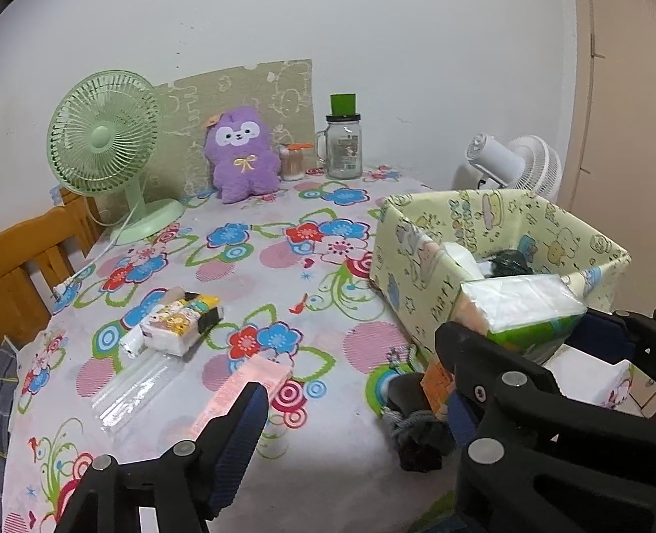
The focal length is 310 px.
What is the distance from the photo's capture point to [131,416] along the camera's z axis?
8.00 inches

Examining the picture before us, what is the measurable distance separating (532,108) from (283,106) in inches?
35.07

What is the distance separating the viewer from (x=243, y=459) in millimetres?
81

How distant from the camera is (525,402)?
55mm

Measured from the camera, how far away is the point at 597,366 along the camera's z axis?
0.648 feet

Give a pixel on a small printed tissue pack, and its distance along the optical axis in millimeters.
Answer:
(177, 325), 242 millimeters

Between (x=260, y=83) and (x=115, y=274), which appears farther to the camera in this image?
(x=260, y=83)

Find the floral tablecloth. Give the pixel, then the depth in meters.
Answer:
[272,283], 0.346 meters

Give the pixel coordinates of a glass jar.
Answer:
(344, 145)

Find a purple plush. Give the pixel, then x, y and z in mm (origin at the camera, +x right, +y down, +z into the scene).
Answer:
(242, 152), at (-172, -230, 573)

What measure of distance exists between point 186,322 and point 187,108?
1.865ft

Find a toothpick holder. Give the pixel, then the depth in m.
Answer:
(292, 162), 0.658 m

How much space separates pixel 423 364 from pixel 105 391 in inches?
11.84

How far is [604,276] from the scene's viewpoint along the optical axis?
165 millimetres

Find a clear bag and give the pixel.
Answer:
[135, 393]

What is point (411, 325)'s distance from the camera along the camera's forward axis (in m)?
0.24

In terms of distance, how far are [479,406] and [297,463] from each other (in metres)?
0.15

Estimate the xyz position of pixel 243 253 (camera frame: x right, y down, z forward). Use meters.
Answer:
(-0.115, -0.019, 0.410)

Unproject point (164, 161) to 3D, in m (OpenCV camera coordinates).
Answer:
(-0.387, -0.256, 0.626)

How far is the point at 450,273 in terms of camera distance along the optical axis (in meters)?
0.17

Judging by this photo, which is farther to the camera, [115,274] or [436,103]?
[436,103]

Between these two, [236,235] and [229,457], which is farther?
[236,235]

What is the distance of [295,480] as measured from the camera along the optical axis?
6.35 inches
